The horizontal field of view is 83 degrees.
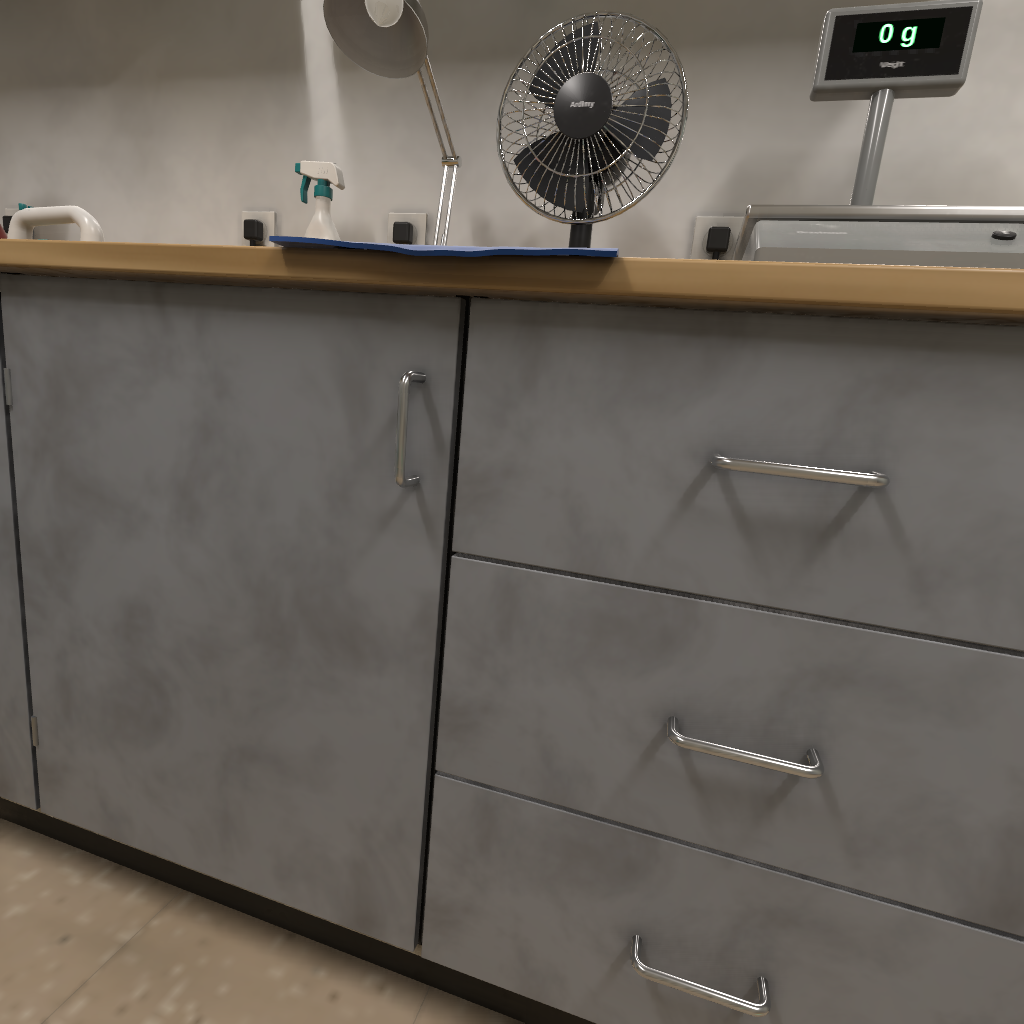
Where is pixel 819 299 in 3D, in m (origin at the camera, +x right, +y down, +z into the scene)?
(0.230, -0.159, 0.433)

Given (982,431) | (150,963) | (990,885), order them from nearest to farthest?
(982,431) → (990,885) → (150,963)

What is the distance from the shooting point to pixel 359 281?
0.54m

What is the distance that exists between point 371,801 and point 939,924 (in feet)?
1.82

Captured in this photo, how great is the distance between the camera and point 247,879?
738 millimetres

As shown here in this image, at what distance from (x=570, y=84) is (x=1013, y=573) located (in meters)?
0.76

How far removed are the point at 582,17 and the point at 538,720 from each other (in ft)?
2.98

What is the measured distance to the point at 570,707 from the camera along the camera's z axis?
22.41 inches

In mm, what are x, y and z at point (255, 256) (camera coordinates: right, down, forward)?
(-249, -248, 561)

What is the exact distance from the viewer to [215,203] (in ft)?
4.15

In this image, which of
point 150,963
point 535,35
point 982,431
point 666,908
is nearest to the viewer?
point 982,431

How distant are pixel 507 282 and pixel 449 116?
0.82 meters

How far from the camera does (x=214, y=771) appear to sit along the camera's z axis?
28.47 inches

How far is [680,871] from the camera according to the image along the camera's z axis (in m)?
0.56

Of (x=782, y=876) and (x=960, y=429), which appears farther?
(x=782, y=876)

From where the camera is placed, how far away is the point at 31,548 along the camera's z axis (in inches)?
29.53

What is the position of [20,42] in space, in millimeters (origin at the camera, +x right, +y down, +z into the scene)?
(-1138, -1087, 1340)

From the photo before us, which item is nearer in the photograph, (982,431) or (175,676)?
(982,431)

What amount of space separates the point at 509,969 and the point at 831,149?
1.24m

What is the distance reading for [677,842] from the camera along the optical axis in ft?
1.84

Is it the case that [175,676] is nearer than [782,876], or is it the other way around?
[782,876]

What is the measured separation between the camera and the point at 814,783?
0.51m

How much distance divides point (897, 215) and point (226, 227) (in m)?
1.26
